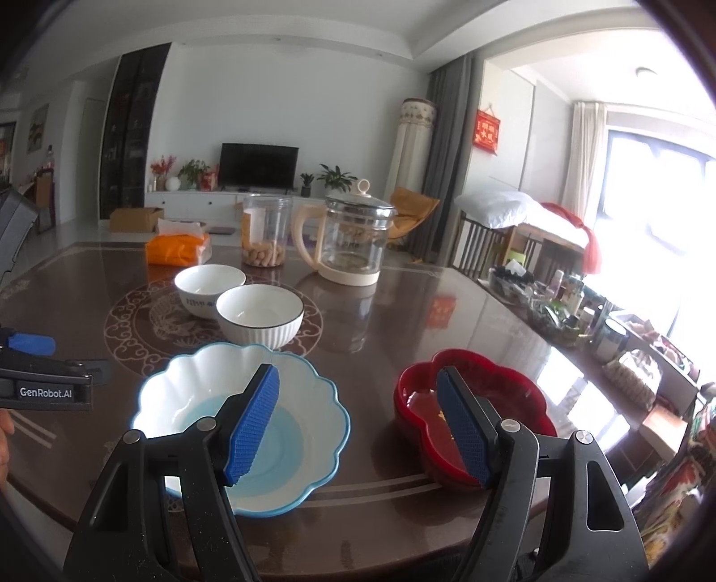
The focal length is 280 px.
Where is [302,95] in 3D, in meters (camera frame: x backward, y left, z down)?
(-2.406, 0.569, -2.205)

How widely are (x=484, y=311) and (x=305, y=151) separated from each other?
2.769 metres

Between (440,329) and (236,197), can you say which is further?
(236,197)

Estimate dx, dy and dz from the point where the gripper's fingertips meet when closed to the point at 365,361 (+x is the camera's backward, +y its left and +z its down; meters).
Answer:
(-0.231, -0.014, 0.050)

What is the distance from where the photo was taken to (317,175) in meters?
2.809

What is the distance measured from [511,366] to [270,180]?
9.657 ft

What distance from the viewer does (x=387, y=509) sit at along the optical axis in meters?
0.176

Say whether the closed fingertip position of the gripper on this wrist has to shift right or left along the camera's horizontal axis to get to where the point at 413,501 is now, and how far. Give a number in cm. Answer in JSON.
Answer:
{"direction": "right", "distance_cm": 5.0}

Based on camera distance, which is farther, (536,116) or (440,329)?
(536,116)

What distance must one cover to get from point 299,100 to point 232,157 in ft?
3.187

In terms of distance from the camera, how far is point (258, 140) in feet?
8.294

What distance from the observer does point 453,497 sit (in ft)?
0.620

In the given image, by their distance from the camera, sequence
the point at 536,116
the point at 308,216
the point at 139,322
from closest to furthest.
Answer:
1. the point at 139,322
2. the point at 308,216
3. the point at 536,116

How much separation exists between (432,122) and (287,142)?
5.133 feet

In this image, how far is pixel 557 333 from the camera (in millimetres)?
607

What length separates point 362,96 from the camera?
8.283 feet

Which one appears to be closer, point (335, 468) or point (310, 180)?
point (335, 468)

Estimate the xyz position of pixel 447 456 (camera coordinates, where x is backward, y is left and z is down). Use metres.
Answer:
(-0.214, -0.086, 0.147)

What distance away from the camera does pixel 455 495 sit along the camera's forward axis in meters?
0.190

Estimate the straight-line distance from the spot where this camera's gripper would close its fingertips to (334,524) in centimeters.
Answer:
14.2

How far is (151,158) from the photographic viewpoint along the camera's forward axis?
2244 mm

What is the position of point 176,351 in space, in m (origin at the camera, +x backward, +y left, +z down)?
(-0.295, 0.226, 0.070)

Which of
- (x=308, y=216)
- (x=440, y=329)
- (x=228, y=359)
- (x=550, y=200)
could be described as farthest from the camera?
(x=550, y=200)

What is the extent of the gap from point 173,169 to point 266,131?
3.826ft

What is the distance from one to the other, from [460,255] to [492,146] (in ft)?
3.763

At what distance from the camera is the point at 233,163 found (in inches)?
100.14

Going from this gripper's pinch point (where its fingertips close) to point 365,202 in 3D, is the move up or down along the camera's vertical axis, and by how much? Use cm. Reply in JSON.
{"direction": "up", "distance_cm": 22.5}
